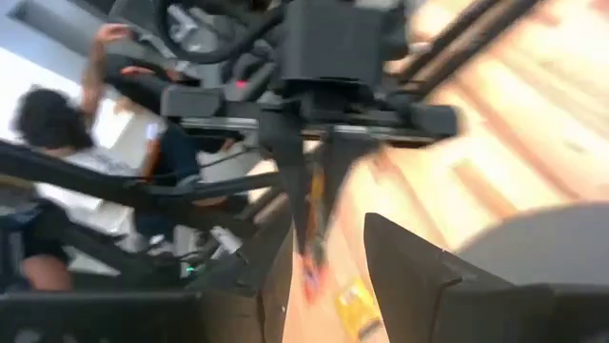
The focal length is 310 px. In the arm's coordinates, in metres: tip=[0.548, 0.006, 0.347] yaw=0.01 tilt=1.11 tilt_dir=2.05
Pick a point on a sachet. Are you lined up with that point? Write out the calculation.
Sachet: at (311, 224)
Spot straight below the gripper: (535, 319)
Offset right in the picture ~ -0.050 m
Offset up in the picture ~ 0.029 m
Picture right, in the arm's axes = (cos(yaw), sin(yaw)) = (cos(0.01), sin(0.01)) = (1.000, 0.010)
Picture up, in the arm's axes = (-sin(yaw), cos(yaw)) = (-0.010, 1.000)
Move = offset right * picture right + offset up * picture up = -0.050 * (1.000, 0.010) + 0.029 * (-0.010, 1.000) = (-0.050, 0.029) m
Goal = tip + move = (0.548, 0.006) + (-0.050, 0.029) = (0.498, 0.035) m
Length of the move = sqrt((-0.050)**2 + 0.029**2) = 0.058 m
Lined up (within 0.02 m)? 0.058 >= 0.02, so no
